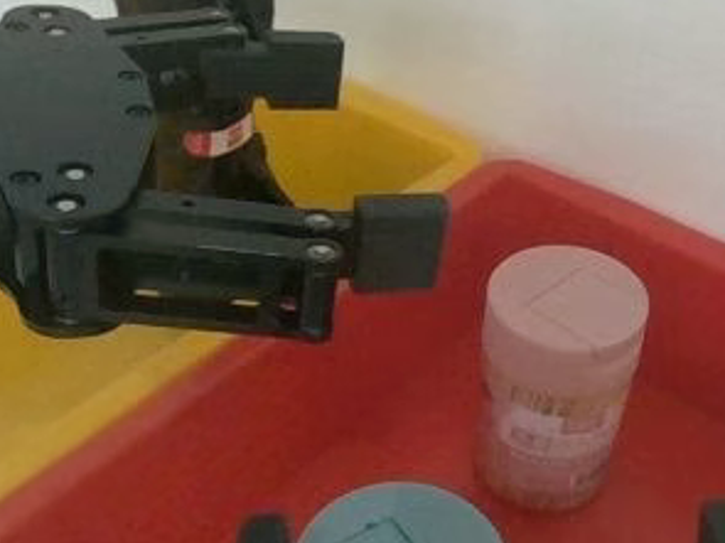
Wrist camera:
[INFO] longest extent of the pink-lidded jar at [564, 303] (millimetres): 90
